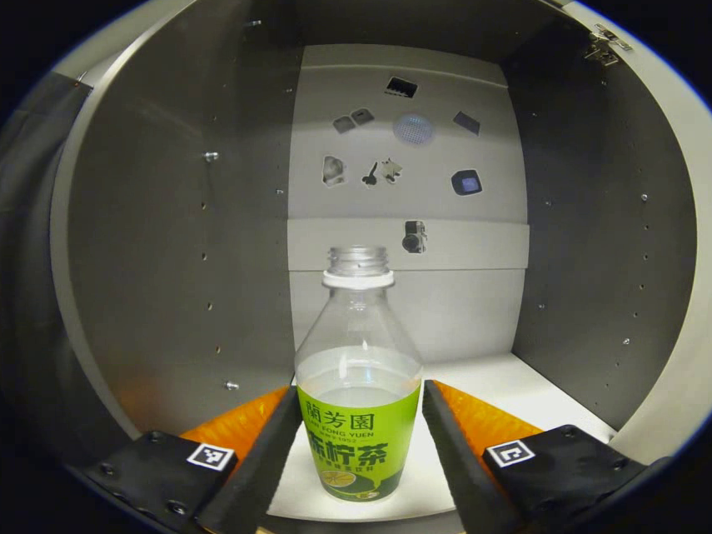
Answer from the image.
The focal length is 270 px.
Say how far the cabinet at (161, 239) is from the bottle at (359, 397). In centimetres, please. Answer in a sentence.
From the cabinet at (161, 239) to the bottle at (359, 397) it is 11.8 centimetres.
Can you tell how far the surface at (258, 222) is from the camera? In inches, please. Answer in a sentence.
From where the picture was taken, the surface at (258, 222) is about 9.1 inches away.
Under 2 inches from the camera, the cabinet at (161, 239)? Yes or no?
No.
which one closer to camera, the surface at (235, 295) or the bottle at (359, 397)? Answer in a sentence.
Between the surface at (235, 295) and the bottle at (359, 397), the one closer to the camera is the bottle at (359, 397).
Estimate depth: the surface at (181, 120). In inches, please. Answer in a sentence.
The z-distance from the camera to the surface at (181, 120) is 3.8 inches.
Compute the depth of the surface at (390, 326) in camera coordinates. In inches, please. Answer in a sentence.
The surface at (390, 326) appears at a camera distance of 4.5 inches.
